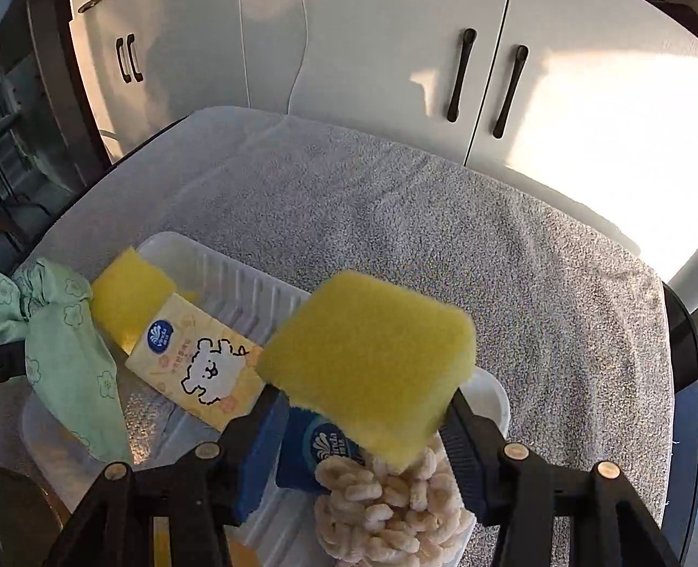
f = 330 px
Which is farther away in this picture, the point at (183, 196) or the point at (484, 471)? The point at (183, 196), I'd say.
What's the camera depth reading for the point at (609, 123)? Close to 27.0 cm.
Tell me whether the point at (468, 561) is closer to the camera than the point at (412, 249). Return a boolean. true
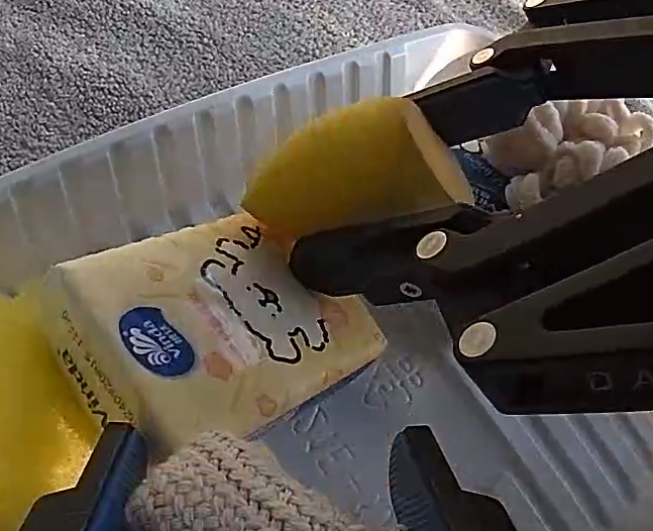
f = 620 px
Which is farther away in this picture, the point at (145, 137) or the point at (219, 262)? The point at (145, 137), I'd say.
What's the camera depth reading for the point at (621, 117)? Close to 18.8 cm.
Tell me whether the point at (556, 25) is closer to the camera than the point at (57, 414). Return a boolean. false
